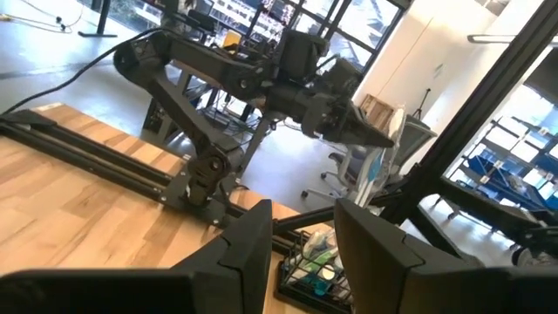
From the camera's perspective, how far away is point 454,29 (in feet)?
11.754

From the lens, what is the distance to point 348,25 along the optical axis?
3.690 metres

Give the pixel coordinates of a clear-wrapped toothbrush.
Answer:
(383, 157)

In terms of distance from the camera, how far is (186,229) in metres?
0.524

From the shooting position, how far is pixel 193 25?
11.293 ft

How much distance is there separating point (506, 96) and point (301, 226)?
0.415 meters

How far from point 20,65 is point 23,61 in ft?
0.383

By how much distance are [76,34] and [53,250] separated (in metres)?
4.170

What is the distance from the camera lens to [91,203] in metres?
0.473

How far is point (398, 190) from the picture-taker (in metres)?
0.530

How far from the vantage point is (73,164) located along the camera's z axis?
0.525 metres

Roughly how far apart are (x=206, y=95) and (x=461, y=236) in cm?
339.0

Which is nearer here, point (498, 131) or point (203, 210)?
point (203, 210)

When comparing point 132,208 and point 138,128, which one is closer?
point 132,208

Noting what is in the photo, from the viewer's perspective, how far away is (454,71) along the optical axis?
3.716 metres

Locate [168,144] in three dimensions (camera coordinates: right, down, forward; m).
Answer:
(-0.799, -0.109, 2.010)

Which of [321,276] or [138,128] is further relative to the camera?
[138,128]

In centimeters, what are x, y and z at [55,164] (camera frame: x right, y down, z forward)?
(-40.9, 0.9, 50.8)
